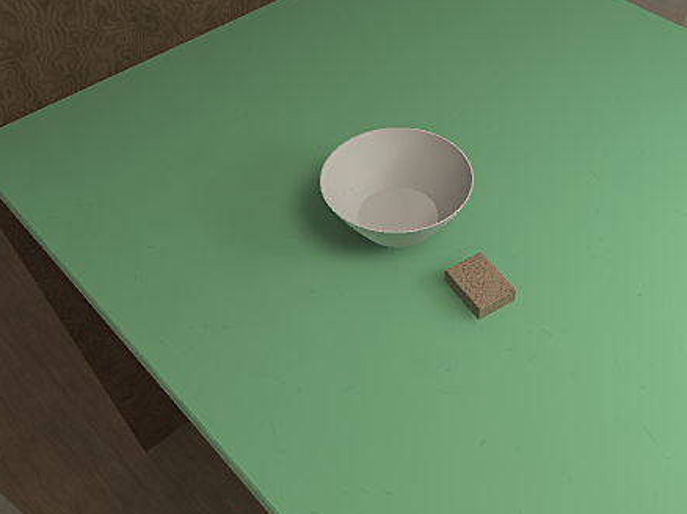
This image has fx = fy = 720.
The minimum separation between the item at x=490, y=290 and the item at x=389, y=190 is 1.5 inches.
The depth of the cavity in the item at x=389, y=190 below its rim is 2.2 inches.
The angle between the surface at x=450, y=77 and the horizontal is 0 degrees.
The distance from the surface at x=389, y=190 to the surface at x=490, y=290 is 7.0 inches.
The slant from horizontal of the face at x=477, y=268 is 0 degrees.
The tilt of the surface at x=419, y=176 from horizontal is 57 degrees.
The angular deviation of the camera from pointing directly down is 41 degrees.
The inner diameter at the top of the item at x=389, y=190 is 5.9 inches.
